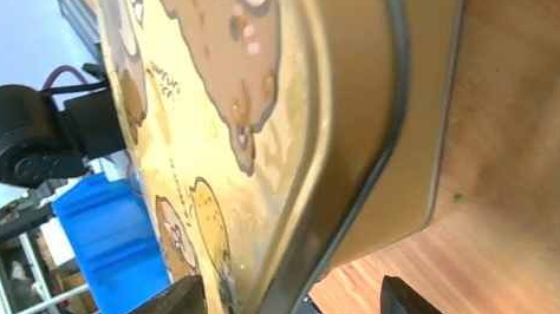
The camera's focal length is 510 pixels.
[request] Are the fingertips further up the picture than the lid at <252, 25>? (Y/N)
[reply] N.
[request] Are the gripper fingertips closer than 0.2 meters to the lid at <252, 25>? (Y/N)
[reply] Y.
